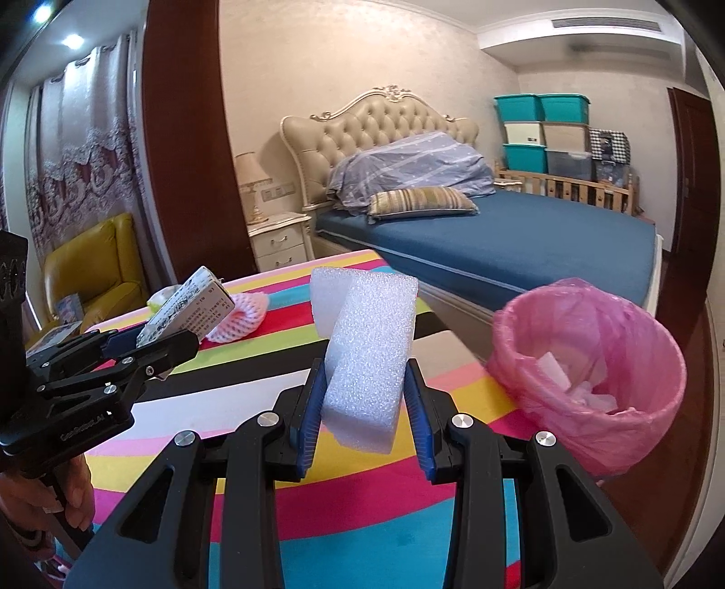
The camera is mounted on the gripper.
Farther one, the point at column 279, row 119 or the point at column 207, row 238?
The point at column 279, row 119
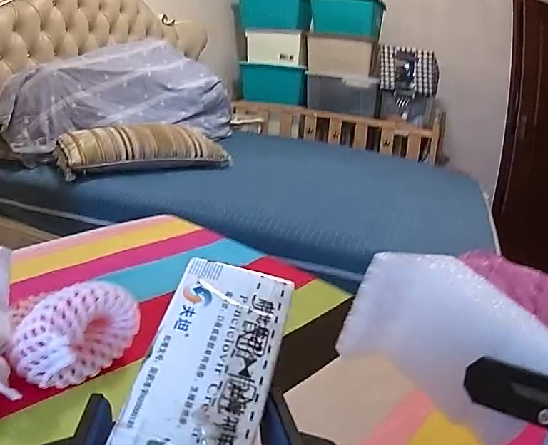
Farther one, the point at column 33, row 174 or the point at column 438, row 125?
The point at column 438, row 125
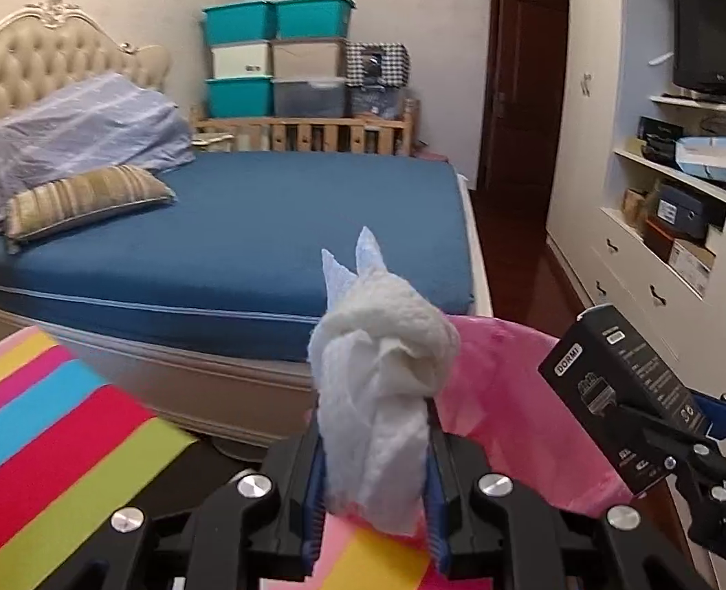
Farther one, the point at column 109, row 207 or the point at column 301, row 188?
The point at column 301, row 188
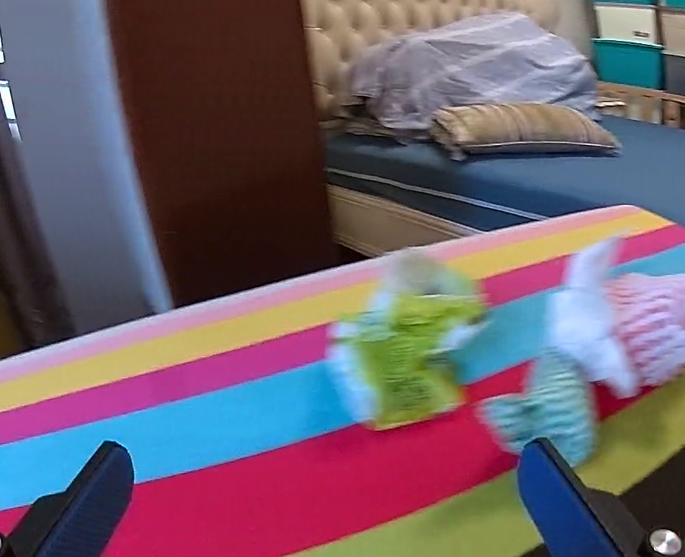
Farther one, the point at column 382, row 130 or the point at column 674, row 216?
The point at column 382, row 130
